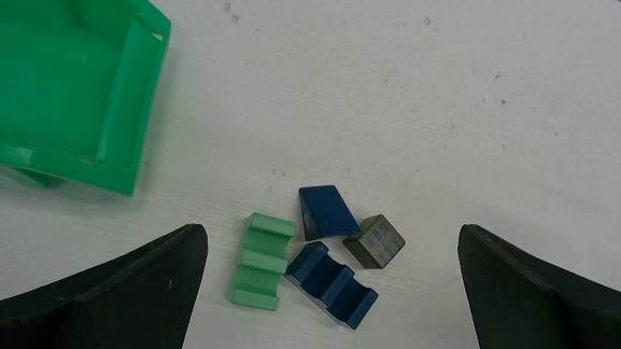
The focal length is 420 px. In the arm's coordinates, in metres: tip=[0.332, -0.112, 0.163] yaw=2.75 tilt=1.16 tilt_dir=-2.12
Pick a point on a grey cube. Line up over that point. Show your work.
Grey cube: at (379, 241)
Going straight down, the gripper lands at: (259, 280)
Error right in the picture ≈ 0.083 m
Error up in the picture ≈ 0.029 m
Picture right, in the arm's axes = (cos(yaw), sin(yaw)) = (cos(2.75), sin(2.75)) = (-0.924, 0.382)
Picture up, in the arm's axes = (-sin(yaw), cos(yaw)) = (-0.382, -0.924)
Move = error right · picture right + error up · picture up = 0.083 · (-0.924, 0.382) + 0.029 · (-0.382, -0.924) = (-0.088, 0.005) m
New position = tip + move = (0.332, -0.112) + (-0.088, 0.005) = (0.244, -0.107) m
Length of the move = √((-0.088)² + 0.005²) = 0.088 m
Lined up already (within 0.02 m)? 0.088 ≥ 0.02, so no
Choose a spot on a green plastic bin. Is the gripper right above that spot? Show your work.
Green plastic bin: at (84, 41)
Going straight down, the gripper lands at: (259, 280)
Error right in the picture ≈ -0.127 m
Error up in the picture ≈ 0.154 m
Picture right, in the arm's axes = (cos(yaw), sin(yaw)) = (cos(2.75), sin(2.75)) = (-0.924, 0.382)
Picture up, in the arm's axes = (-sin(yaw), cos(yaw)) = (-0.382, -0.924)
Move = error right · picture right + error up · picture up = -0.127 · (-0.924, 0.382) + 0.154 · (-0.382, -0.924) = (0.059, -0.191) m
New position = tip + move = (0.332, -0.112) + (0.059, -0.191) = (0.391, -0.303) m
Length of the move = √(0.059² + (-0.191)²) = 0.200 m
Lined up (within 0.02 m)? 0.200 ≥ 0.02, so no
